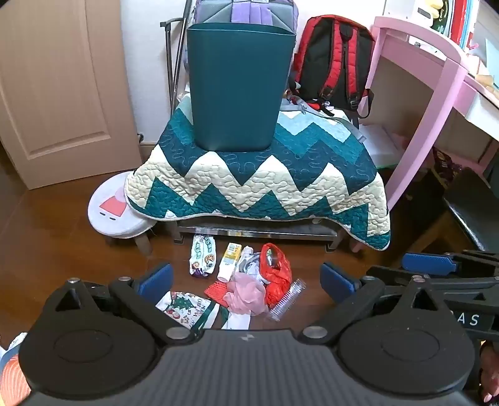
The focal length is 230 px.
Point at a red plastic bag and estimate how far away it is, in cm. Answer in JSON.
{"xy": [278, 275], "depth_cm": 68.1}
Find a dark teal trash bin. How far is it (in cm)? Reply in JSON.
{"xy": [238, 64], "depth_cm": 37.9}
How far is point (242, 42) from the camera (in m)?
0.343
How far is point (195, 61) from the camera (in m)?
0.377
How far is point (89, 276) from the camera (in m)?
0.687
